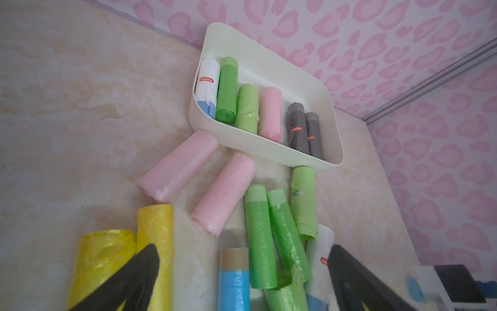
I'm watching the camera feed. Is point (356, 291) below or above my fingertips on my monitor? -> Point (356, 291) appears below the fingertips in the 2D image.
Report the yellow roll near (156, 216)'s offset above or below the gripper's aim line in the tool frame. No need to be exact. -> The TCP, moving up or down in gripper coordinates to center on the yellow roll near (156, 216), needs to go 7 centimetres down.
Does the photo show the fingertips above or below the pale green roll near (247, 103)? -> In the photo, the fingertips are below the pale green roll near (247, 103).
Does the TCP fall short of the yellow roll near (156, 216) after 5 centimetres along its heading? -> Yes.
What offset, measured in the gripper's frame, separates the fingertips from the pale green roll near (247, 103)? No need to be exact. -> Right: 1 centimetre, up: 1 centimetre and forward: 31 centimetres.
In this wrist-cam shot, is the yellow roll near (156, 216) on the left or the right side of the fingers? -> Left.
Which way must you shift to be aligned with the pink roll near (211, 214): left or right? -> Left.
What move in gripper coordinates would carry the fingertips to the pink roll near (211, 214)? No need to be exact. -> In the gripper's own frame, the offset from the fingertips to the pink roll near (211, 214) is 4 centimetres left, 9 centimetres down and 12 centimetres forward.
